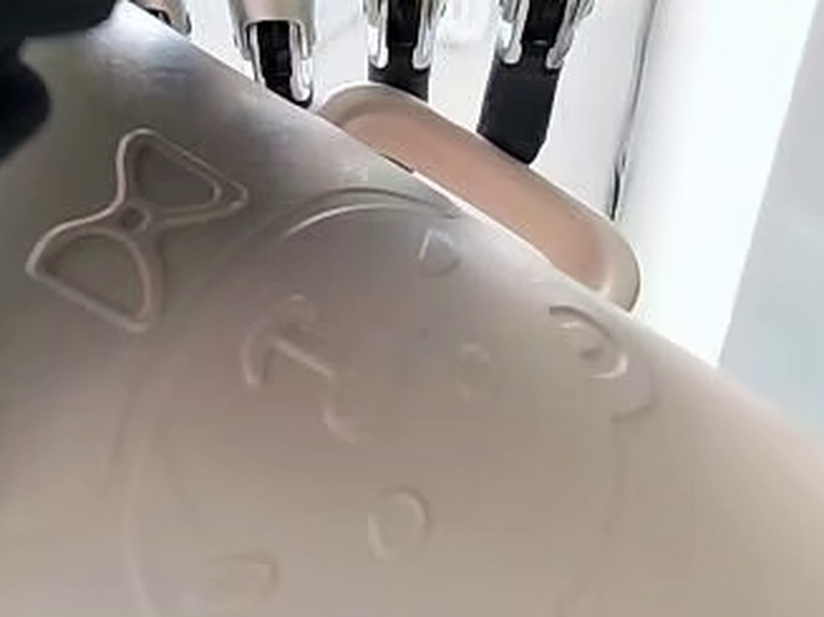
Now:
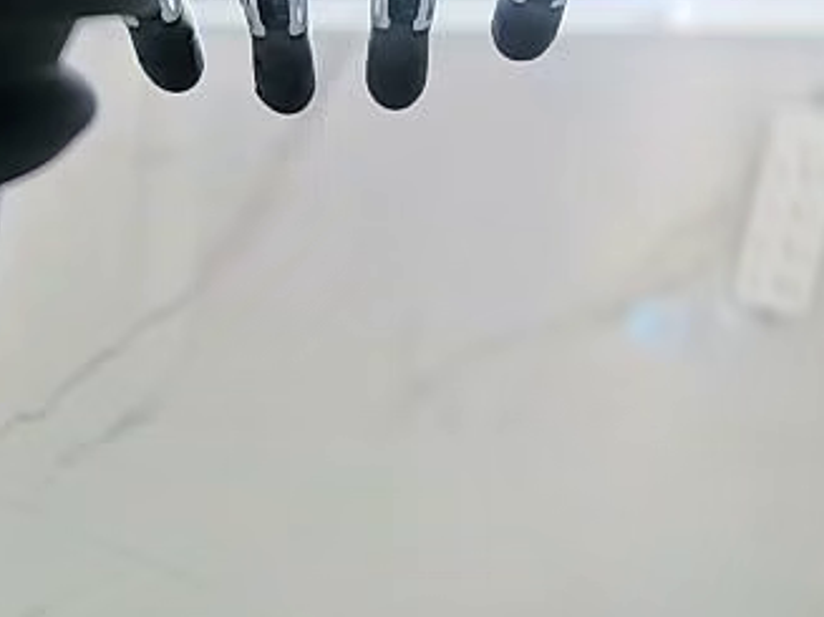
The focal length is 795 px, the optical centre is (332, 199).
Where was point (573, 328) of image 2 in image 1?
hidden
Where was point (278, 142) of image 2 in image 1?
out of view
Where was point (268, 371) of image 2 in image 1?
out of view
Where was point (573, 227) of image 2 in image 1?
out of view
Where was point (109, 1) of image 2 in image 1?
on the gripper
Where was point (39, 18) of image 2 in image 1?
on the gripper
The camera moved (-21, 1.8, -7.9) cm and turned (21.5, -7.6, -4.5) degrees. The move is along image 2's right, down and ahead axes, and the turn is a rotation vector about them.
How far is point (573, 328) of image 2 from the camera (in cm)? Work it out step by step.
Same point in image 1: hidden, so can't triangulate
Depth by eye: about 83.6 cm
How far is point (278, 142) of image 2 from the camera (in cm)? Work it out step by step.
Same point in image 1: out of view, so can't triangulate
Depth by eye: about 98.6 cm
